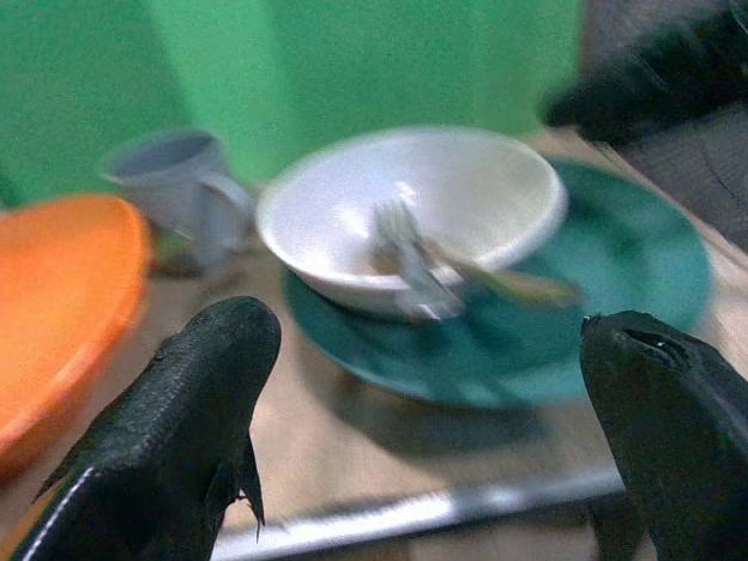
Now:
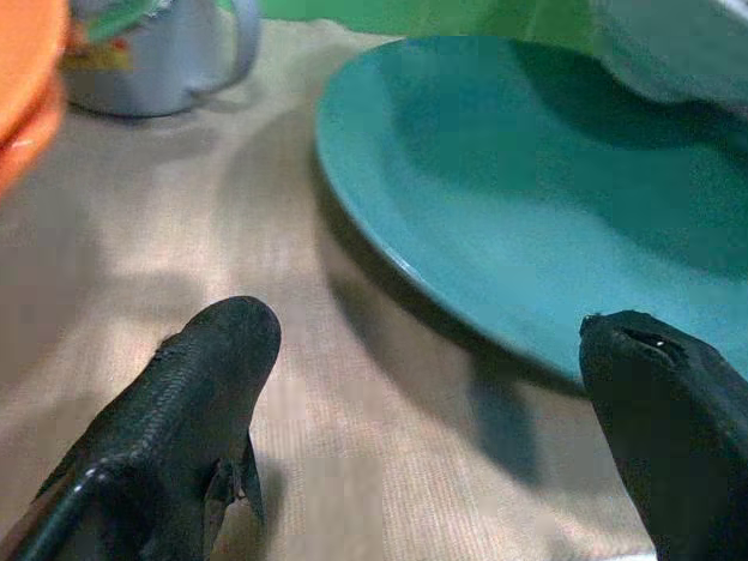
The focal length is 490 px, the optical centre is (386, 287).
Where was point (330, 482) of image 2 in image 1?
[279, 455]
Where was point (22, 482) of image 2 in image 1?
hidden
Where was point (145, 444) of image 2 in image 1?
on the gripper
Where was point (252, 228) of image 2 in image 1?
hidden
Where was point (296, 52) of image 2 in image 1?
hidden
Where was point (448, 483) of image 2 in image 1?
[344, 452]
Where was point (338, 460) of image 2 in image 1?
[285, 444]
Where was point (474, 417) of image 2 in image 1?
[367, 416]
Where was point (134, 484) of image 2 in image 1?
on the gripper
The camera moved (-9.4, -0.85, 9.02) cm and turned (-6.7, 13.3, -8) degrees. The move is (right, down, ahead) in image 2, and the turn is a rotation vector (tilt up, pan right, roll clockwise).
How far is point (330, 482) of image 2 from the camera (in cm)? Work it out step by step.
Same point in image 1: (279, 455)
Lens distortion: small
Without the rotation = (279, 455) rotated by (6.7, -13.3, 8) degrees = (137, 379)
Shift in x = 137 - 330 = -193 px
Pixels from centre = 137 - 386 = -249 px
Depth = (focal length * move right - pixels from centre * move ahead) / shift = (490 * (-9.4) - (-249) * 9.02) / (-193) = (-4606 - (-2245.98)) / (-193) = -2360.02 / (-193) = 12.2 cm
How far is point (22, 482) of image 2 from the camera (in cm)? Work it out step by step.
Same point in image 1: hidden, so can't triangulate
Estimated depth ~ 11.3 cm
